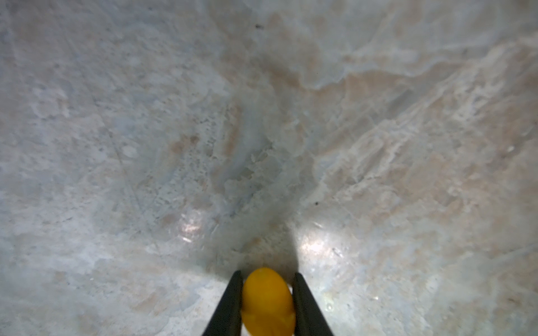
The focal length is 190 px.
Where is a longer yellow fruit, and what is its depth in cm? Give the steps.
Pixel: (268, 310)
Edge pixels: (242, 301), (292, 301)
Size in the image = 292 - 242 = 50 px
Physical size ~ 2.1 cm
Depth = focal length * physical size / size in the image = 190 * 2.1 / 50 = 8.0 cm
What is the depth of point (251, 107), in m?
0.072
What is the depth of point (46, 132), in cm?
7.4
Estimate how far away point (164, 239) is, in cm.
8.9
